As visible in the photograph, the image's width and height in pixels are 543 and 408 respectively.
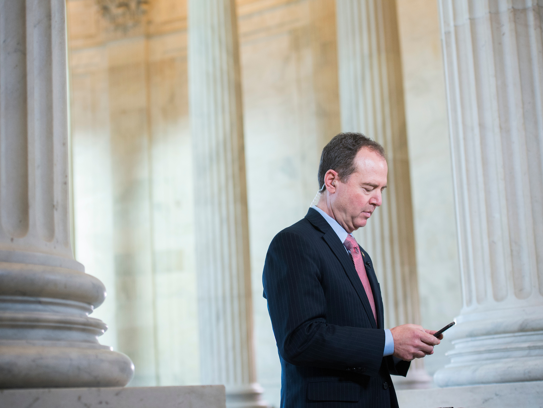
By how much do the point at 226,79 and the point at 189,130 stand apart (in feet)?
20.0

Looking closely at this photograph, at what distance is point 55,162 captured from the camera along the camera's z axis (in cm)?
433

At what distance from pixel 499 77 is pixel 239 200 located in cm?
962

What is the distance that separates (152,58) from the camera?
79.4 ft

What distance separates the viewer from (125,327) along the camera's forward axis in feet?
74.0

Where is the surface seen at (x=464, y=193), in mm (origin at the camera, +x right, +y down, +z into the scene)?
(2214, -120, 7928)

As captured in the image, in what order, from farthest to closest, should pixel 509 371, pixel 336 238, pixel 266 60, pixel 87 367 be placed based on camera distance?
pixel 266 60 → pixel 509 371 → pixel 336 238 → pixel 87 367

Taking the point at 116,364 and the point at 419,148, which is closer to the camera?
the point at 116,364

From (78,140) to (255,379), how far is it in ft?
40.8

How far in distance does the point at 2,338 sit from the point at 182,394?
1003mm

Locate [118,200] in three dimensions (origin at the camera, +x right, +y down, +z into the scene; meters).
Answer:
(-5.24, -0.12, 23.44)

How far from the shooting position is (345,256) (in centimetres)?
458

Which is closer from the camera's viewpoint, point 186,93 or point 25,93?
point 25,93

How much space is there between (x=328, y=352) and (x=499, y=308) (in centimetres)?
407

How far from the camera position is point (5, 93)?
13.5ft

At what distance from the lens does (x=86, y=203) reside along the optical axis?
2386 cm

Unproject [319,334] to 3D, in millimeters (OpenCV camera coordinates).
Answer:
(278, 760, 4010)

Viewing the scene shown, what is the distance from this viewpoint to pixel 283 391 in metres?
4.40

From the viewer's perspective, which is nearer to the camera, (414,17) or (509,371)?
(509,371)

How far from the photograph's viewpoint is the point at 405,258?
14.0 m

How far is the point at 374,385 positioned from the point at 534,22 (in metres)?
5.20

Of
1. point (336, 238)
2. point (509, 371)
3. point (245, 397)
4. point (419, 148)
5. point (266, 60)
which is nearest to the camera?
point (336, 238)

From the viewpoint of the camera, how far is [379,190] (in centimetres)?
476
